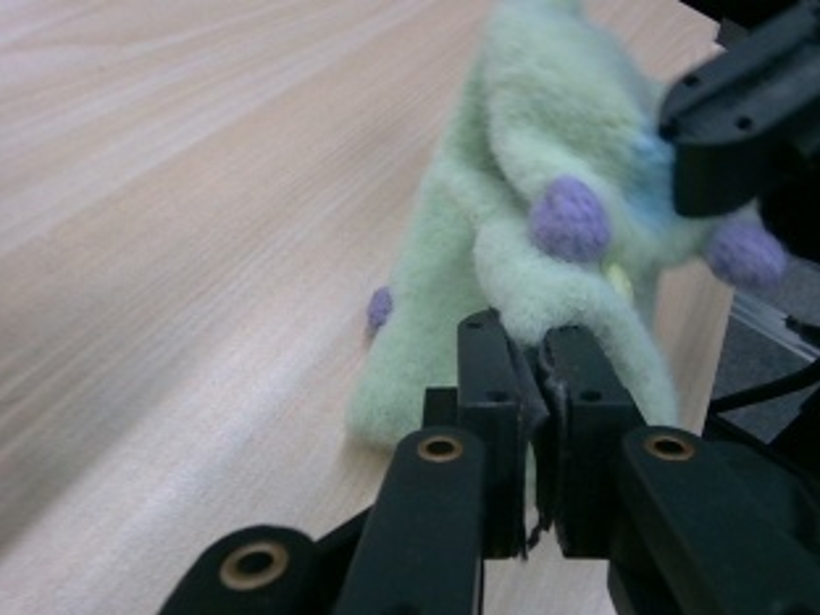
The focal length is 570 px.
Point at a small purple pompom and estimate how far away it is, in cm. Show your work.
Position in the image: (745, 256)
Endpoints: (710, 239), (783, 269)
Apparent size = √((783 − 710)² + (269 − 239)²) = 79 px
Actual size ≈ 1.5 cm
Depth = focal length × actual size ÷ apparent size = 570 × 1.5 ÷ 79 = 10.8 cm
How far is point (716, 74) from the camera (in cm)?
11.6
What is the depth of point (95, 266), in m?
0.152
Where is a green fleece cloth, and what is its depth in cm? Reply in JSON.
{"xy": [553, 122], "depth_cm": 11.6}
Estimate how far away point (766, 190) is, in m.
0.111
